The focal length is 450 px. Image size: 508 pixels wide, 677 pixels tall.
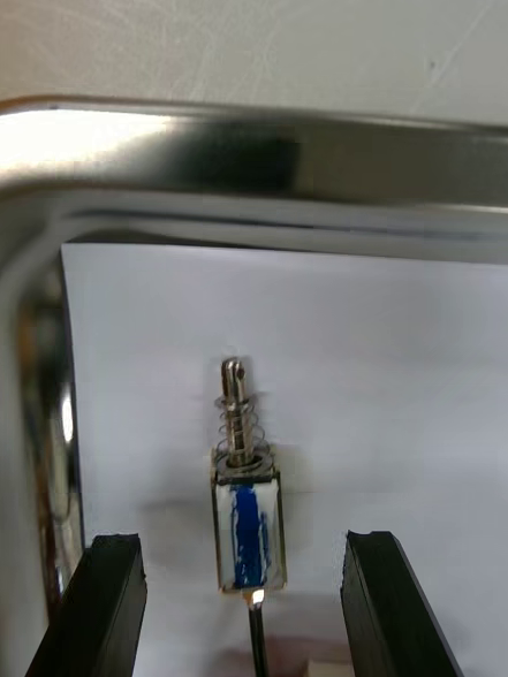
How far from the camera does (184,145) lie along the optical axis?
0.062 meters

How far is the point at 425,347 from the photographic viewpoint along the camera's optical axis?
4.12 inches

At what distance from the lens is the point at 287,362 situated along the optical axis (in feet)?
0.339

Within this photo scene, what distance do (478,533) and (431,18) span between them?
0.124 m

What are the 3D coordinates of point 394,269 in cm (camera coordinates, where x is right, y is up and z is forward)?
(3.0, 1.5, 9.8)

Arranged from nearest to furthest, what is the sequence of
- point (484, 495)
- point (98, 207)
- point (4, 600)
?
point (98, 207) < point (4, 600) < point (484, 495)

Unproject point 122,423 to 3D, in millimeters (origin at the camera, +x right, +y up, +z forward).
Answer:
(-31, -20, 105)

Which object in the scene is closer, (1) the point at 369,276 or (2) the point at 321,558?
(1) the point at 369,276

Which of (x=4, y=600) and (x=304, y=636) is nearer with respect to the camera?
(x=4, y=600)

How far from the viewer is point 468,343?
10.5 centimetres

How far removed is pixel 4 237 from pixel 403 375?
0.087m

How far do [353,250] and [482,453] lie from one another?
0.211 ft

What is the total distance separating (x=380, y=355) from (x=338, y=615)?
0.264ft

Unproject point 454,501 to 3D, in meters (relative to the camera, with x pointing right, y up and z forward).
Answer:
(0.053, -0.043, 0.120)

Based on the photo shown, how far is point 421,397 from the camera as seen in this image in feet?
0.358

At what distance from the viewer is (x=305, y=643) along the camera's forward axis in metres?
0.133

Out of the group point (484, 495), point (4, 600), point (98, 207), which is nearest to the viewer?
point (98, 207)

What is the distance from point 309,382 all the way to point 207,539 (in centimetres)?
5.1

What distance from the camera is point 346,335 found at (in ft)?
0.335

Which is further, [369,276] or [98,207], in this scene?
[369,276]

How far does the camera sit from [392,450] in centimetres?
11.3

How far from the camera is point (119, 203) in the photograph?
0.071 meters
